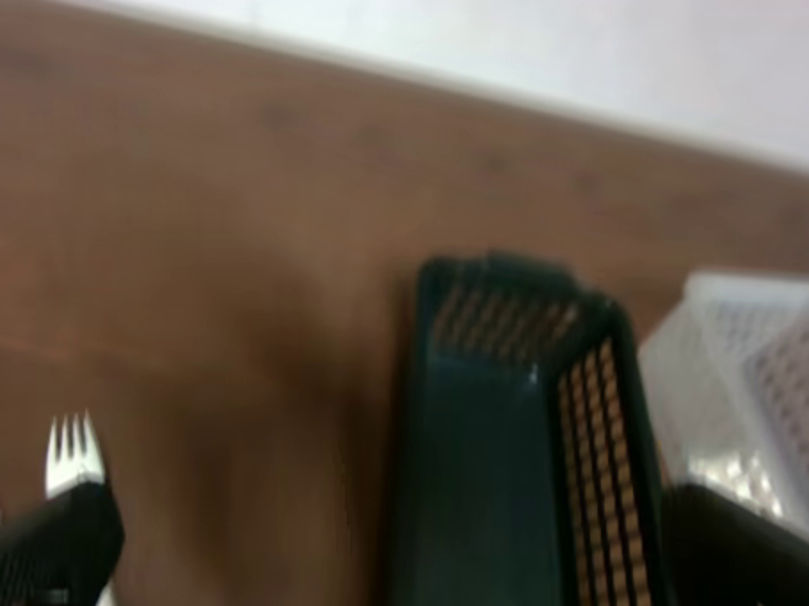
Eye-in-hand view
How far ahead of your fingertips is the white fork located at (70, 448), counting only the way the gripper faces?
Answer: It's 166 mm.
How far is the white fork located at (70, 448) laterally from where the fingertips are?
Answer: About 163 mm to the left, I think.
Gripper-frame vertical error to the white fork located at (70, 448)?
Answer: Go 127 mm down.
